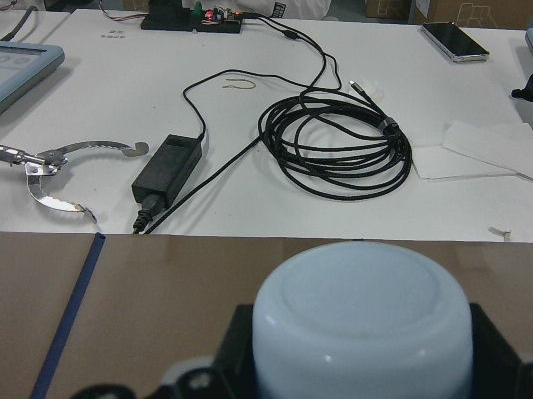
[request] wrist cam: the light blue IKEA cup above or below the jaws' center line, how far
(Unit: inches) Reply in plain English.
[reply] That's 1.0 in up, gripper frame.
